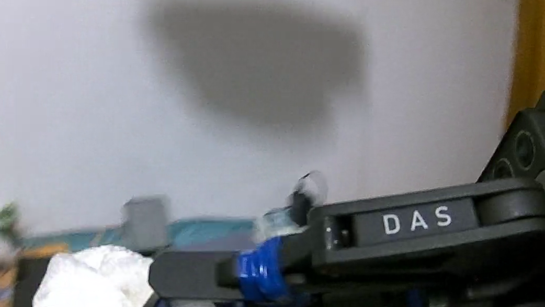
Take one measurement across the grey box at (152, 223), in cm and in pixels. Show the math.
True size ~ 7.5 cm
Endpoints: (122, 225), (169, 223)
Size in the image = sqrt((169 - 122)**2 + (225 - 223)**2) = 47 px
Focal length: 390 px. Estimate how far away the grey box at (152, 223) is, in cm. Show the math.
Distance = focal length * true size / size in the image = 390 * 7.5 / 47 = 62.2 cm
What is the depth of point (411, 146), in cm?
99.4
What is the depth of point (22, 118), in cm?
56.3
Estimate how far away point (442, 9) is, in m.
0.88
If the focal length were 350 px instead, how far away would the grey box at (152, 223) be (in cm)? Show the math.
Distance = focal length * true size / size in the image = 350 * 7.5 / 47 = 55.9 cm
